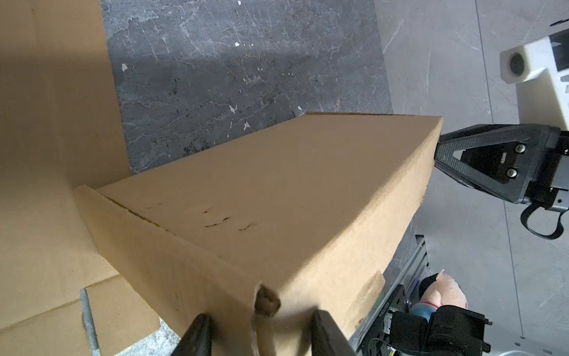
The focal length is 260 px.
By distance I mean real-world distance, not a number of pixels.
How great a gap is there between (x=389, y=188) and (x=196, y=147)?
181 millimetres

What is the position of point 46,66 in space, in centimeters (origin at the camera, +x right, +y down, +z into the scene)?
(-16.5, -7.2, 16.5)

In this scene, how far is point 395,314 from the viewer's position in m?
0.503

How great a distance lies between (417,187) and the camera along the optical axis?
0.209 metres

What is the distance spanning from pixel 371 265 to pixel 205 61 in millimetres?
238

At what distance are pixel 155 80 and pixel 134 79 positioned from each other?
0.018m

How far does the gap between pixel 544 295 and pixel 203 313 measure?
2.769ft

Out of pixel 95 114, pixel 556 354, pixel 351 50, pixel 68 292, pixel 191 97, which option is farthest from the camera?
pixel 351 50

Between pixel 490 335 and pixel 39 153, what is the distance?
0.586m

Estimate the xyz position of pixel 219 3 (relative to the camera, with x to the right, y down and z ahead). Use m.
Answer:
(-0.074, -0.183, 0.288)

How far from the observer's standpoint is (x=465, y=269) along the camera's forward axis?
71.5 cm

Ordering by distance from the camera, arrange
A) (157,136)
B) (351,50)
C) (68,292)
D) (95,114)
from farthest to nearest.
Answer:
(351,50)
(157,136)
(95,114)
(68,292)

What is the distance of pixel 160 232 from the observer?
0.105 m

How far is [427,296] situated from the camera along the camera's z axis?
60.7cm

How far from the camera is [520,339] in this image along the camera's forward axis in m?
0.407

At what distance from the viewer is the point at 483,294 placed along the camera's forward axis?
2.310 feet

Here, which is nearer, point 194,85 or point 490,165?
point 194,85

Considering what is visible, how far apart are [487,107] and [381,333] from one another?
0.511 m

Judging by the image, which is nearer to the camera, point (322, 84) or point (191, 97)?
point (191, 97)

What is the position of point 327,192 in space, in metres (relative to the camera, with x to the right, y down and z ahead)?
(0.021, 0.007, 0.133)

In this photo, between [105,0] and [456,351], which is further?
[456,351]

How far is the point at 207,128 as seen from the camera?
260 mm

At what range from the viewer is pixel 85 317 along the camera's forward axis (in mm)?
168
